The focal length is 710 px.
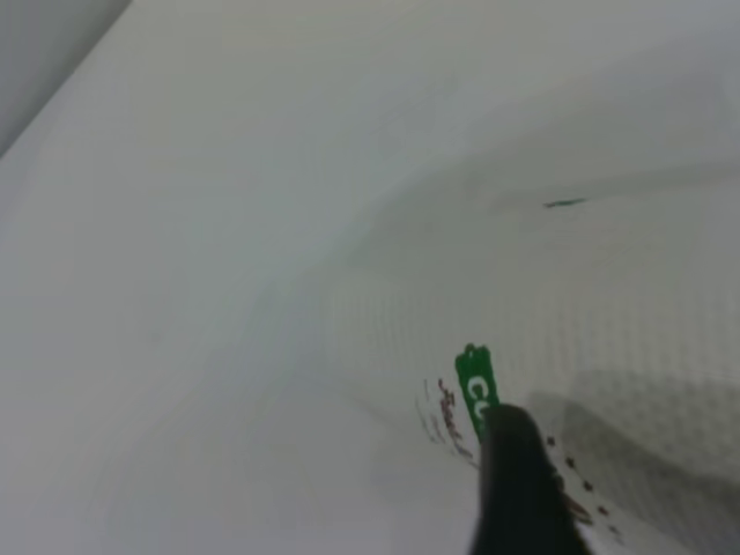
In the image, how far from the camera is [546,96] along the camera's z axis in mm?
227

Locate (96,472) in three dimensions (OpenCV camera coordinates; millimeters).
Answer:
(-146, 97, 371)

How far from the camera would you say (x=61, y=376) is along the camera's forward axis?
0.394 m

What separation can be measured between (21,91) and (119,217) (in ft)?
0.383

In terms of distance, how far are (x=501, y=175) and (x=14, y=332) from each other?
0.328 m

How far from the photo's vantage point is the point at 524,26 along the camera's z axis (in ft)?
0.764

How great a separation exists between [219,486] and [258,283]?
92 mm

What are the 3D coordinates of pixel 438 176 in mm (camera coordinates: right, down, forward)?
(22, -39, 250)

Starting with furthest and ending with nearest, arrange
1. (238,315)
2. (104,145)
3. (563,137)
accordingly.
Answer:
(104,145), (238,315), (563,137)

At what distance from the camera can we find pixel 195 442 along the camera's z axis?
1.063 ft

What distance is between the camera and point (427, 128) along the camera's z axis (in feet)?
0.834

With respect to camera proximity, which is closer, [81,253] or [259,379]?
[259,379]

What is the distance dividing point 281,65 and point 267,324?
0.109m

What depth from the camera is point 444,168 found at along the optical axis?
24.9 centimetres

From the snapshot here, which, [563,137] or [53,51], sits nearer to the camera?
[563,137]

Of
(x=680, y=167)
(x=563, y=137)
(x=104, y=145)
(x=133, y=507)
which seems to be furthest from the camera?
(x=104, y=145)

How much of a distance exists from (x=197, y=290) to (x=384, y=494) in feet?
0.433

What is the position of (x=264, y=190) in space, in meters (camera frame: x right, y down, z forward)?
(-0.049, -0.041, 0.303)

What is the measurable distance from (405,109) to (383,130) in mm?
12

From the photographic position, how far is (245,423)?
1.000 ft

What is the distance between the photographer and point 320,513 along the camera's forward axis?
0.277 meters

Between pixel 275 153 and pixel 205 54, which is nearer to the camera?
pixel 275 153

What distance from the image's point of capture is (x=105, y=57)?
378mm
